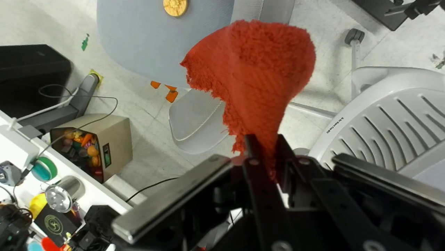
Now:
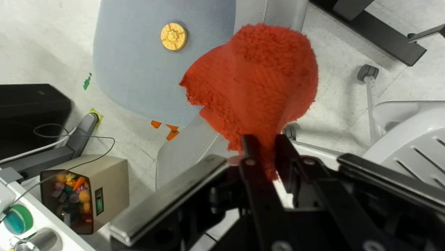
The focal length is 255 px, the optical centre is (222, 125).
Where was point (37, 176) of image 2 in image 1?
[47, 133]
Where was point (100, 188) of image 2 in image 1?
[107, 144]
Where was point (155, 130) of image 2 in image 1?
[154, 90]
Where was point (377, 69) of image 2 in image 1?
[363, 33]
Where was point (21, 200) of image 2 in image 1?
[45, 153]
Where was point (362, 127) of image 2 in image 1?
[345, 87]
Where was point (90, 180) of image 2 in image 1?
[98, 136]
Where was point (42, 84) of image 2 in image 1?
[40, 44]
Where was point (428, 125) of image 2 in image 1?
[392, 88]
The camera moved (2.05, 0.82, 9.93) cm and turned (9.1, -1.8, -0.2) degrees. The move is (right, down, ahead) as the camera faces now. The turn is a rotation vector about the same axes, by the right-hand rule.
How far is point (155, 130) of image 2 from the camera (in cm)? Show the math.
Match in image 1: (154, 90)
Lens distortion: small
Without the rotation = (154, 90) rotated by (-9.1, 1.8, 0.2) degrees = (163, 131)
Disparity in x = 163 − 155 = 8 px, too small to triangulate
Depth by eye ≈ 131.4 cm
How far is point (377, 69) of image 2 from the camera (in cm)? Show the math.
Match in image 1: (363, 33)
Lens distortion: small
Without the rotation = (363, 33) rotated by (-9.1, 1.8, 0.2) degrees = (368, 76)
Disparity in x = 368 − 377 = -9 px, too small to triangulate
Depth by eye ≈ 97.8 cm
